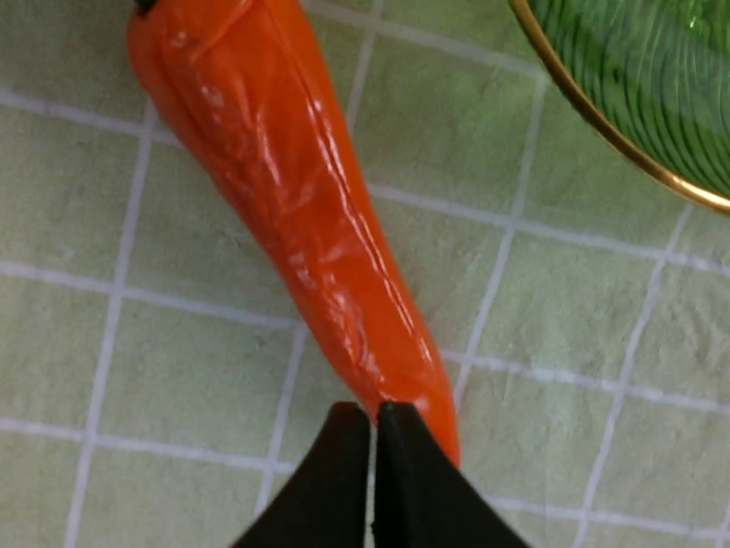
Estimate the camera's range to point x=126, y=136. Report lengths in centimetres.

Approximately 16.9 cm.

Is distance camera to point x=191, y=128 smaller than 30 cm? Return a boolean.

True

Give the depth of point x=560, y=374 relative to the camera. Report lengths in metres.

It's roughly 0.199 m from the lens.

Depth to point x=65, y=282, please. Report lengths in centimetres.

Around 17.2 cm.

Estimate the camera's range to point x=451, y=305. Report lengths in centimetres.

It's about 18.9 cm away.

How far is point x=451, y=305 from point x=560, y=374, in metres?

Looks like 0.039 m.

